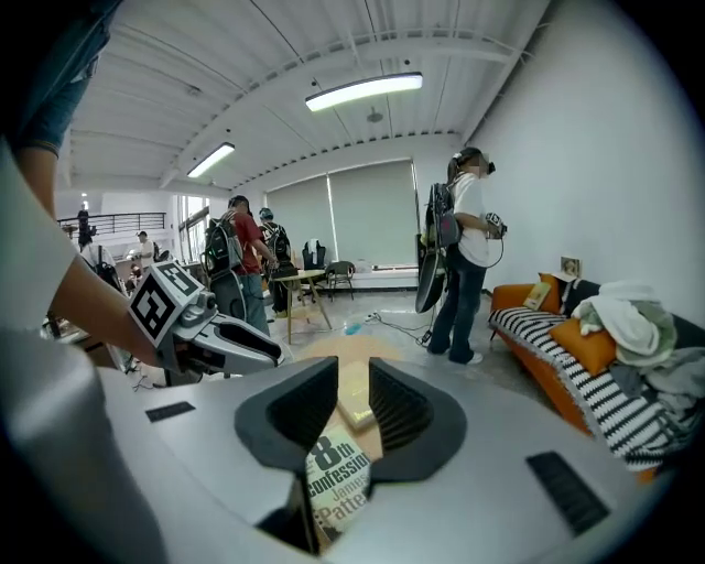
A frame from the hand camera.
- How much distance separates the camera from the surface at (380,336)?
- Approximately 5.5 feet.
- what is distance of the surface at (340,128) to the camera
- It's about 6.8 feet away.
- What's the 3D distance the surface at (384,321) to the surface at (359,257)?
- Best guess: 5.5 feet.
